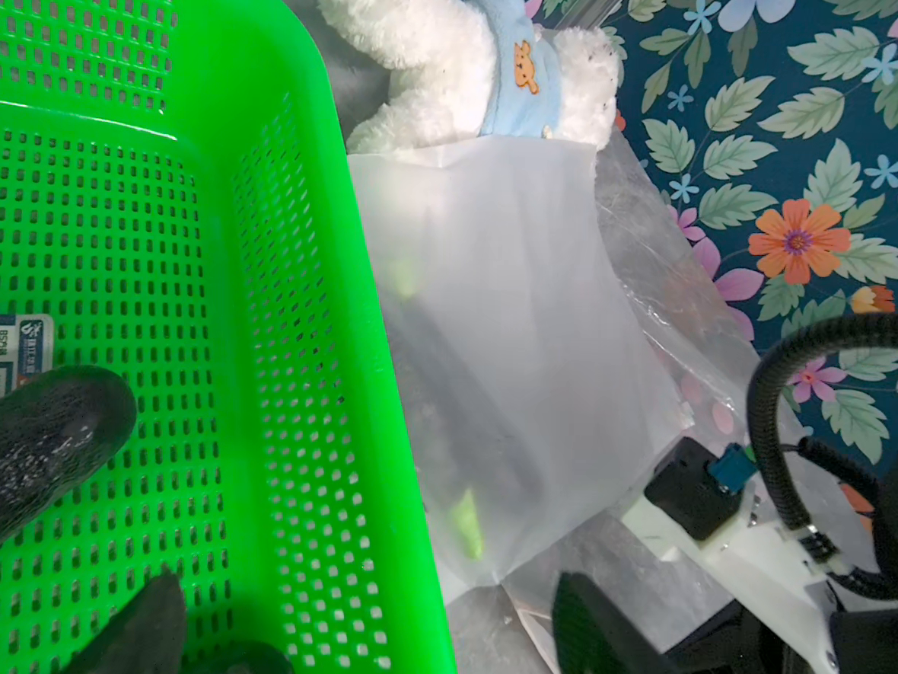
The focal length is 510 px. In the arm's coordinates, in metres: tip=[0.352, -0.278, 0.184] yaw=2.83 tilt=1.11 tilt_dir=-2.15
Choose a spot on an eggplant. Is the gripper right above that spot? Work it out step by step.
Eggplant: at (50, 432)
Spot straight below the gripper: (203, 635)
Error right in the picture ~ -0.073 m
Error up in the picture ~ 0.058 m
Picture right, in the arm's axes = (cos(yaw), sin(yaw)) = (cos(2.83), sin(2.83)) = (-0.952, 0.307)
Picture up, in the arm's axes = (-sin(yaw), cos(yaw)) = (-0.307, -0.952)
Move = error right * picture right + error up * picture up = -0.073 * (-0.952, 0.307) + 0.058 * (-0.307, -0.952) = (0.052, -0.078) m
New position = tip + move = (0.352, -0.278) + (0.052, -0.078) = (0.404, -0.356) m
Length of the move = sqrt(0.052**2 + (-0.078)**2) = 0.094 m
Lined up (within 0.02 m)? 0.094 >= 0.02, so no
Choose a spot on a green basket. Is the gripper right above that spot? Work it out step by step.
Green basket: at (4, 109)
Spot straight below the gripper: (203, 635)
Error right in the picture ~ -0.146 m
Error up in the picture ~ 0.224 m
Picture right, in the arm's axes = (cos(yaw), sin(yaw)) = (cos(2.83), sin(2.83)) = (-0.952, 0.307)
Picture up, in the arm's axes = (-sin(yaw), cos(yaw)) = (-0.307, -0.952)
Move = error right * picture right + error up * picture up = -0.146 * (-0.952, 0.307) + 0.224 * (-0.307, -0.952) = (0.070, -0.258) m
New position = tip + move = (0.352, -0.278) + (0.070, -0.258) = (0.422, -0.536) m
Length of the move = sqrt(0.070**2 + (-0.258)**2) = 0.267 m
Lined up (within 0.02 m)? 0.267 >= 0.02, so no
